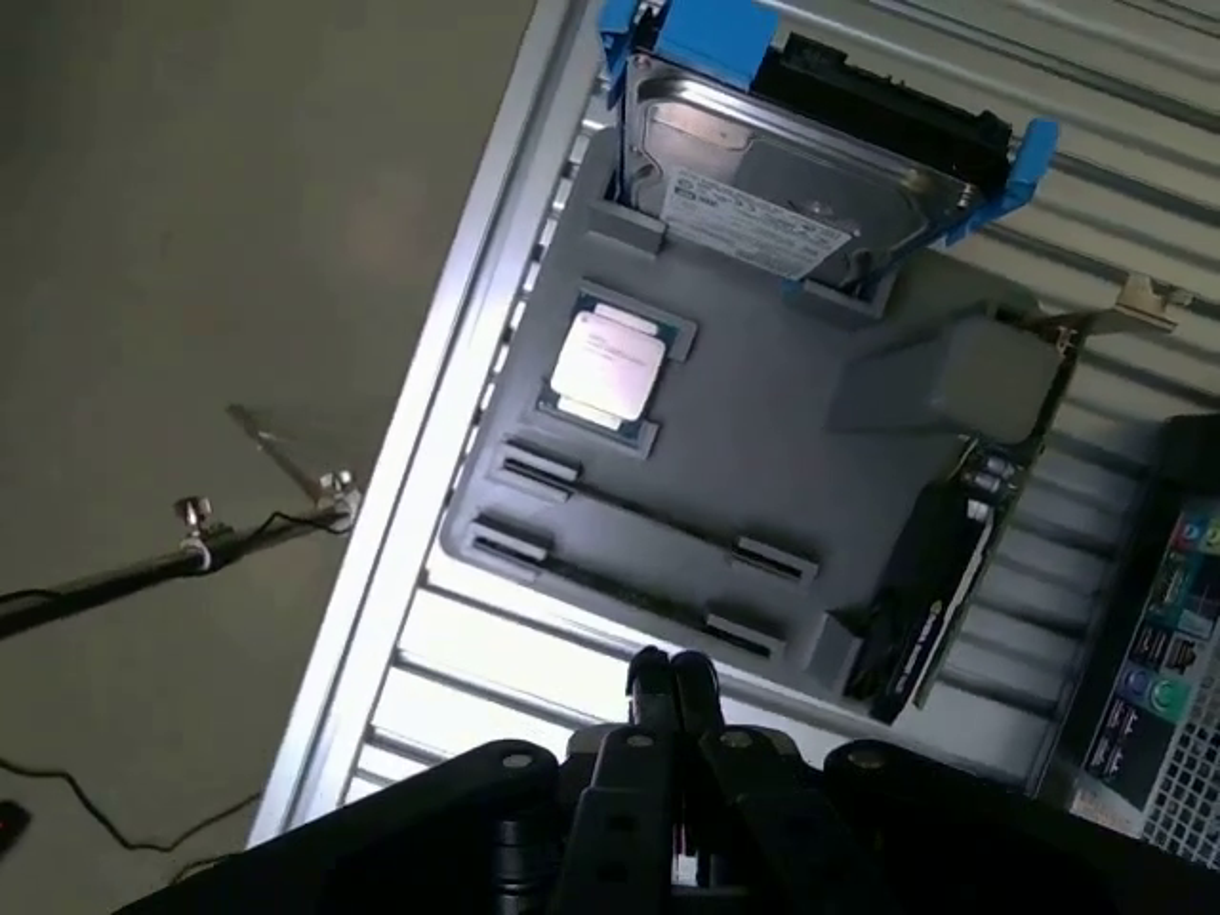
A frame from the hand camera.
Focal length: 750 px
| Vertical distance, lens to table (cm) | 34.7 |
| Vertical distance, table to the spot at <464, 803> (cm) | 25.6 |
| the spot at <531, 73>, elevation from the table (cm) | 0.0 |
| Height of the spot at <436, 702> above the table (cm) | 0.0 |
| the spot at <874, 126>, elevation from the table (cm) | 15.6 |
